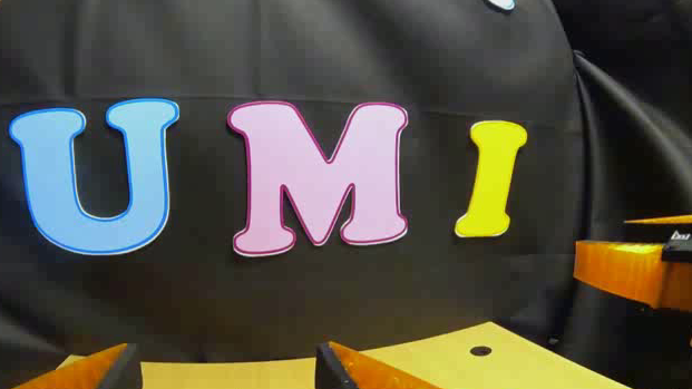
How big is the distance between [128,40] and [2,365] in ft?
2.907

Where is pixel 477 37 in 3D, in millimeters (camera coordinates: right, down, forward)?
(347, -408, 748)

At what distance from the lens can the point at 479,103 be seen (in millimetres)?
769

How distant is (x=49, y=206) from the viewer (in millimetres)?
468

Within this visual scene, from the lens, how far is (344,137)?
0.665 m

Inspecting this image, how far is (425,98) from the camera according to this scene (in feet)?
2.388

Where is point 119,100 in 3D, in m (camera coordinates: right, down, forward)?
(-0.382, -0.190, 0.508)

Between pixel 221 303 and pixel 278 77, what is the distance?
0.506 meters

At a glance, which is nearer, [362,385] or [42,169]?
[362,385]

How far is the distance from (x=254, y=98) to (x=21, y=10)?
0.565m

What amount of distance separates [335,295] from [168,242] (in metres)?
0.359

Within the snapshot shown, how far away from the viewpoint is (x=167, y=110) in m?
0.537

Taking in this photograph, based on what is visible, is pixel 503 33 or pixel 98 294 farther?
pixel 503 33

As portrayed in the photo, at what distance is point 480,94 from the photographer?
767 mm

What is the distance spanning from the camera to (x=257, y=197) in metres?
0.615

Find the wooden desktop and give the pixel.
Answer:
[524, 372]

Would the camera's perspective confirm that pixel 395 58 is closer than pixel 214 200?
No

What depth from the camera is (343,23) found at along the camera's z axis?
658 millimetres
